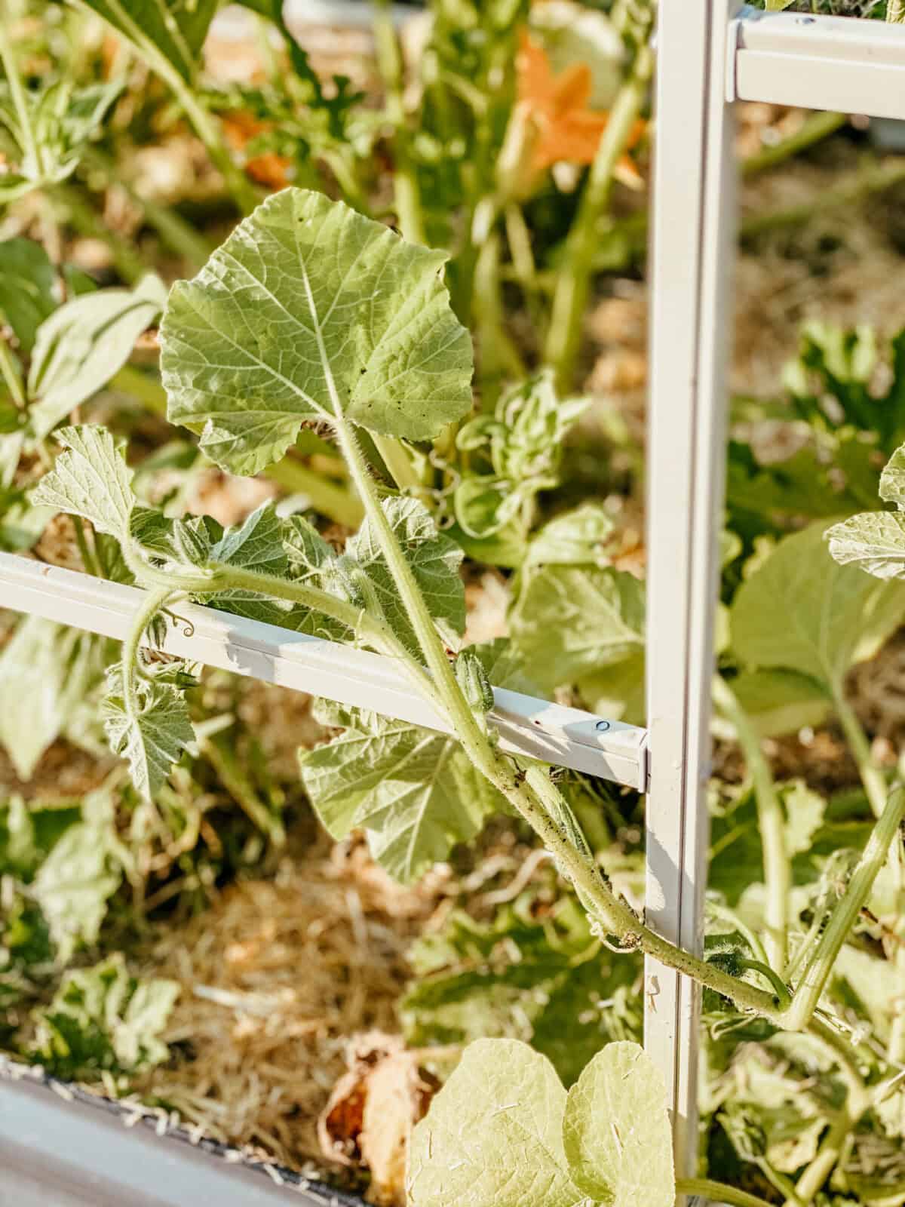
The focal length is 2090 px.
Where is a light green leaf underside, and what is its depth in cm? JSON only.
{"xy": [313, 333], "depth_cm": 89.8}
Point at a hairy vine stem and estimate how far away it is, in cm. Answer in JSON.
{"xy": [766, 827], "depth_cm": 109.1}
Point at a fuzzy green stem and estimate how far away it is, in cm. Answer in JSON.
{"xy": [589, 221], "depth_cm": 144.3}
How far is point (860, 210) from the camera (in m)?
1.830
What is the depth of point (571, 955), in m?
1.166
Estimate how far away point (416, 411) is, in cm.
90.4
